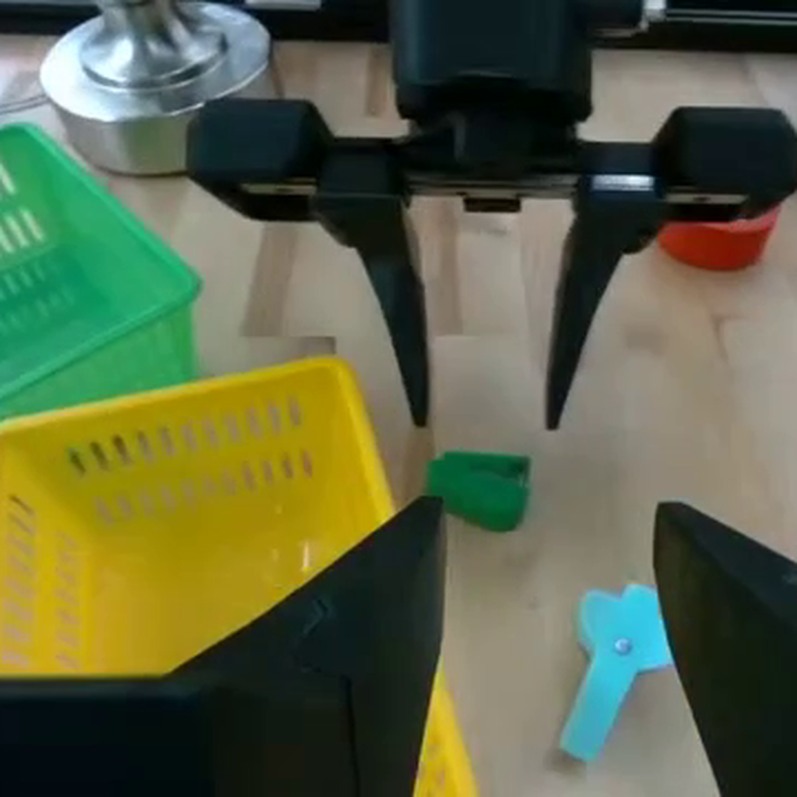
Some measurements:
### Before grasping the yellow bin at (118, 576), should you move the gripper right? Answer yes or no.
no

### How far forward until the jaws are level with the yellow bin, in inches? Round it. Spell it out.
five inches

### Which way, up or down in the wrist camera picture, should the jaws move so they point straight at the yellow bin?
down

